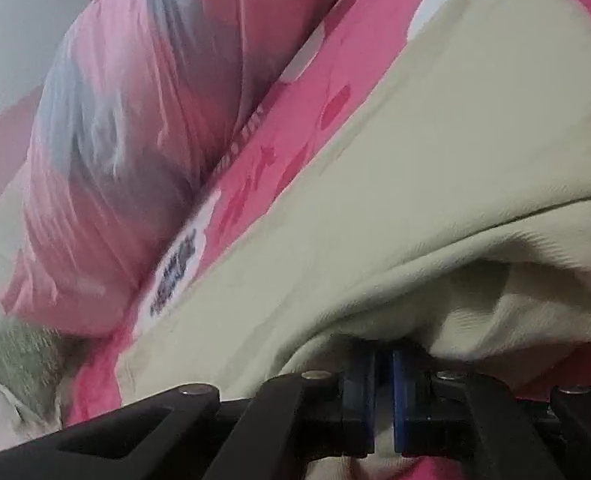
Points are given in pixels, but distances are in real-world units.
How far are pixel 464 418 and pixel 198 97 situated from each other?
0.686 metres

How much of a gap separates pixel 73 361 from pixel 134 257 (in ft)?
0.955

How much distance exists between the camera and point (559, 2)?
6.73 inches

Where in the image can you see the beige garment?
(466, 151)

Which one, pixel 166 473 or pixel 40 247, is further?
pixel 40 247

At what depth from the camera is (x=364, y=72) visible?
0.449m

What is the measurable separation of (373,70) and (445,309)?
0.350m

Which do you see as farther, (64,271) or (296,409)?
(64,271)

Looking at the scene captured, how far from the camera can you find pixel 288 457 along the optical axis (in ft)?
0.245

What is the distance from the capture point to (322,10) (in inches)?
26.42

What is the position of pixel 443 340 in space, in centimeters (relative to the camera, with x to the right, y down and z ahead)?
(3.0, 2.1, 11.2)

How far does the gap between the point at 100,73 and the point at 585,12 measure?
68.7cm

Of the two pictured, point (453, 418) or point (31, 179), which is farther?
point (31, 179)

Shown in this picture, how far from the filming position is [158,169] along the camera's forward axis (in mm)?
774

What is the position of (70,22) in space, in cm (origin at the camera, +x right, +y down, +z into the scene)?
(-86.8, -79.1, 187.3)

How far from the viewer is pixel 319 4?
25.95 inches

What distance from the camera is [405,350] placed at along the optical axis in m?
0.116

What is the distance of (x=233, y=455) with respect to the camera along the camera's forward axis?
0.237ft
